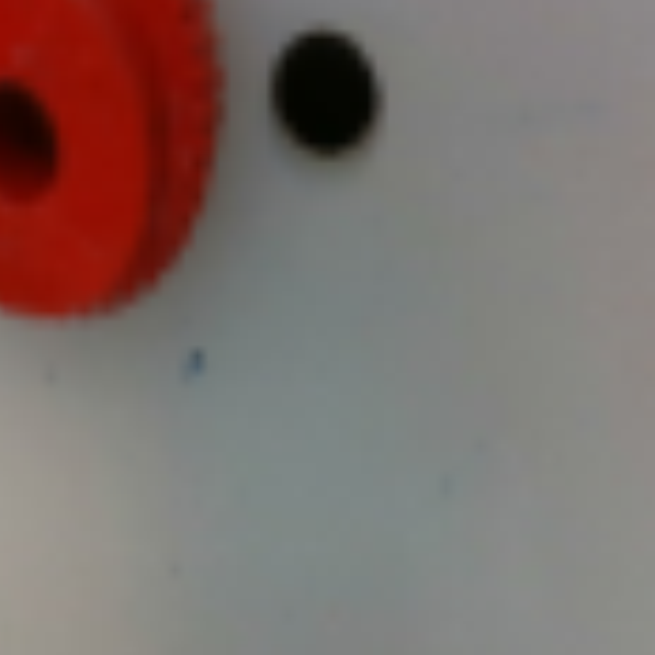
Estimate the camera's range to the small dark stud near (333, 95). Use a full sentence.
The camera sees the small dark stud near (333, 95) at a depth of 7.7 inches.

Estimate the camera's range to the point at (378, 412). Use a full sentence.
The camera sees the point at (378, 412) at a depth of 8.3 inches.

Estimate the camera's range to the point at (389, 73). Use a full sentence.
The camera sees the point at (389, 73) at a depth of 7.6 inches.

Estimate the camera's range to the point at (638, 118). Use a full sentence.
The camera sees the point at (638, 118) at a depth of 7.4 inches.

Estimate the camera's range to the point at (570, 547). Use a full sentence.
The camera sees the point at (570, 547) at a depth of 8.4 inches.

